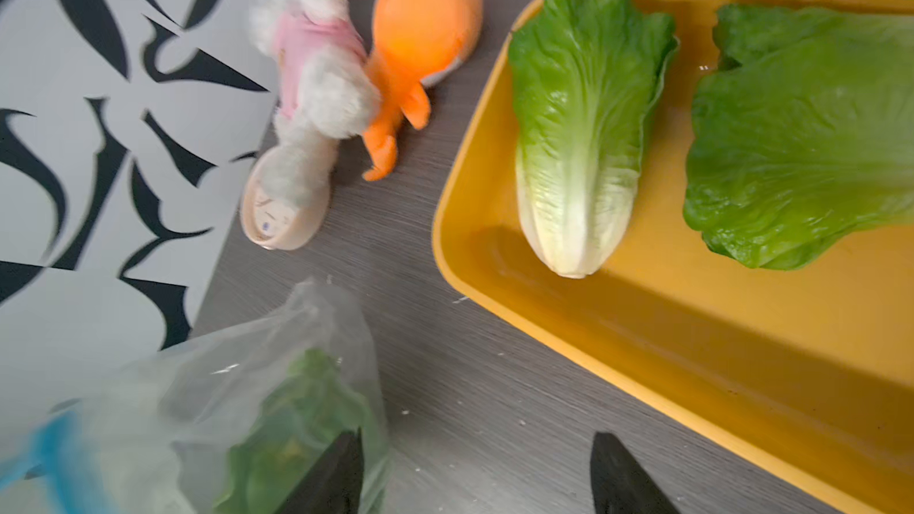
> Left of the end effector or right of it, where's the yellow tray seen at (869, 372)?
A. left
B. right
B
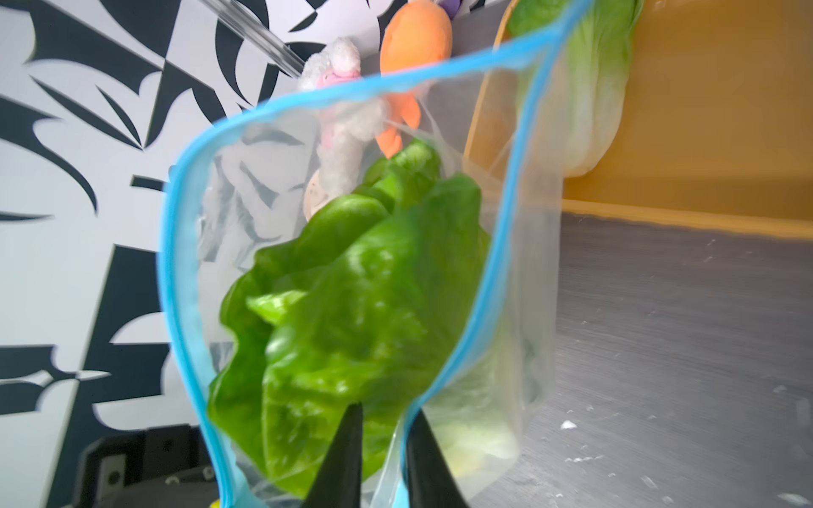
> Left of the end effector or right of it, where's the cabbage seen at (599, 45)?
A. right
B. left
A
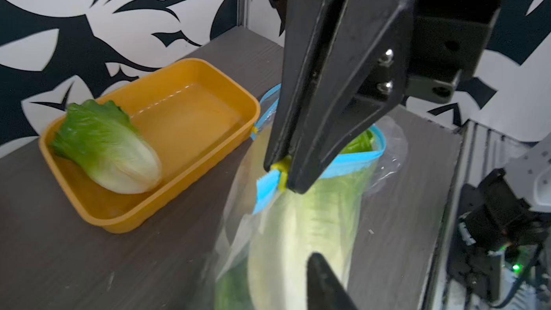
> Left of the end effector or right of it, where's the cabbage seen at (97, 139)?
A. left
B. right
A
